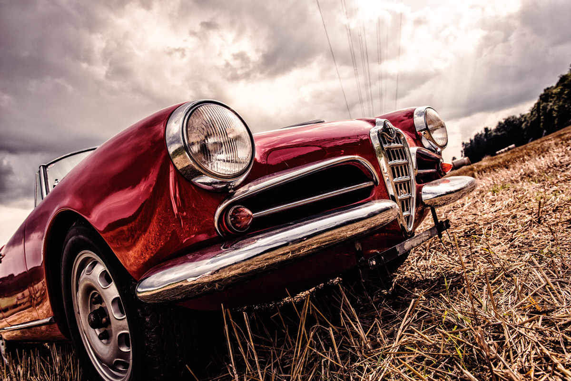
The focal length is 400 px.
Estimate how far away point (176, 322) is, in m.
0.90
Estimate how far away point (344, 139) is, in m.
1.08
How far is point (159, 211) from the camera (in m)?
0.85
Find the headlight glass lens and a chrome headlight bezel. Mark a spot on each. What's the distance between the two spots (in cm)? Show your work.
Headlight glass lens: pixel (219, 141), depth: about 85.9 cm
Chrome headlight bezel: pixel (188, 158), depth: about 82.4 cm
Difference in the image plane: about 7.0 cm
Depth difference = 85.9 - 82.4 = 3.5 cm
Distance = sqrt(difference in the image plane^2 + depth difference^2) = sqrt(7.0^2 + 3.5^2) = 7.8 cm
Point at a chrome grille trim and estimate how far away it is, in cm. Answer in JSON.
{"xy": [290, 177], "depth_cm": 92.0}
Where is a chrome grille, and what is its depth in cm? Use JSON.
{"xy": [302, 191], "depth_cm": 105.5}
